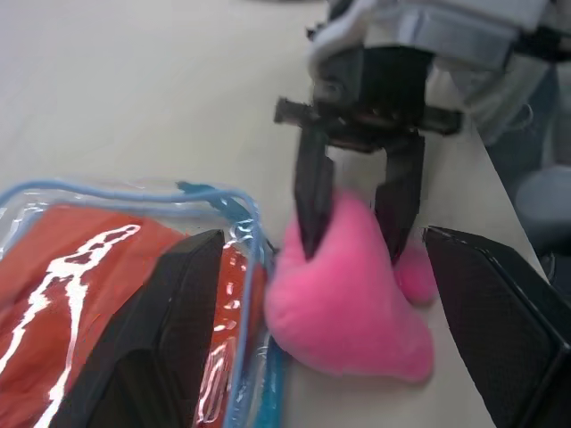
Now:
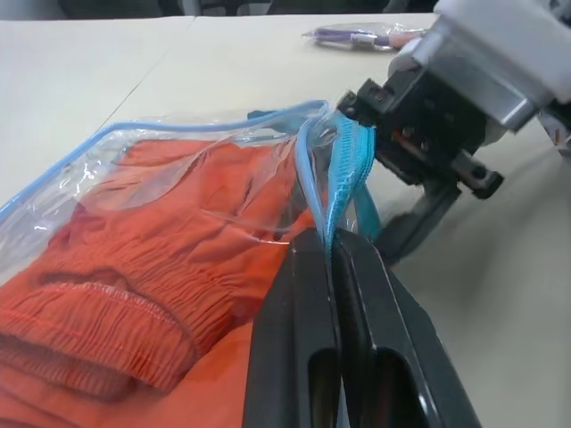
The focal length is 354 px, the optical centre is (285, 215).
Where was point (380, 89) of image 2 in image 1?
moved
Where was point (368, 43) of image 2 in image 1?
out of view
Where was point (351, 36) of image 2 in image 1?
out of view
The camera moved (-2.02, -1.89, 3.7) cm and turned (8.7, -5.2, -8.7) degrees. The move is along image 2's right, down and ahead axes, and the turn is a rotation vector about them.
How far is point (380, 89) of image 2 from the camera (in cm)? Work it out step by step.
In image 1: it moved, so can't triangulate
Depth ≈ 14.2 cm
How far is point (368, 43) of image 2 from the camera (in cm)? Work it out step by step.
In image 1: out of view, so can't triangulate
Depth ≈ 42.1 cm
